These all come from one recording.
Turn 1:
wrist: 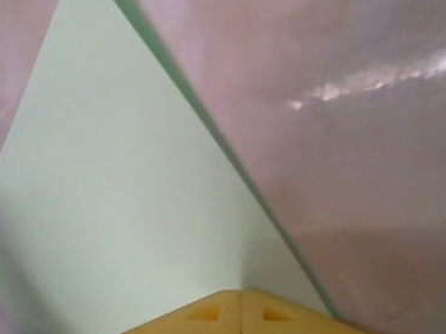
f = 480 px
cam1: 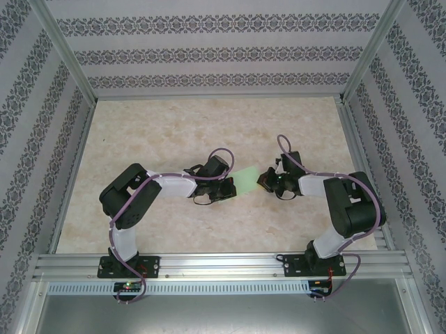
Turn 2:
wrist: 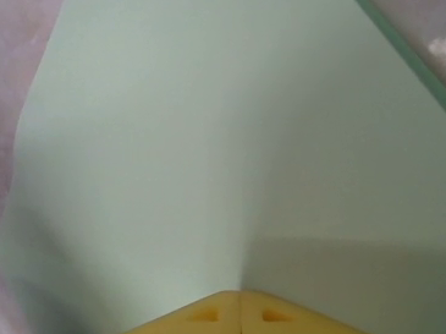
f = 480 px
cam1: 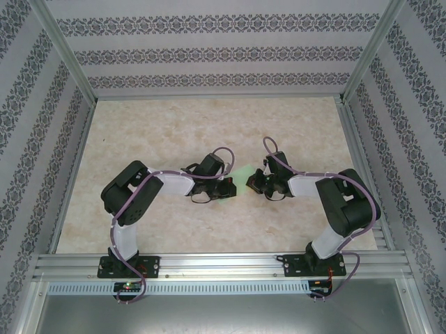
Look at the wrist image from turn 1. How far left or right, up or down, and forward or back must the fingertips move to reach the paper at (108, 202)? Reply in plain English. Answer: The hand-frame displacement from the fingertips to the paper at (108, 202) is 3.5 cm to the left, 0.3 cm up and 3.4 cm forward.
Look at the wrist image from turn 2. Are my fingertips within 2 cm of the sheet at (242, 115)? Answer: no
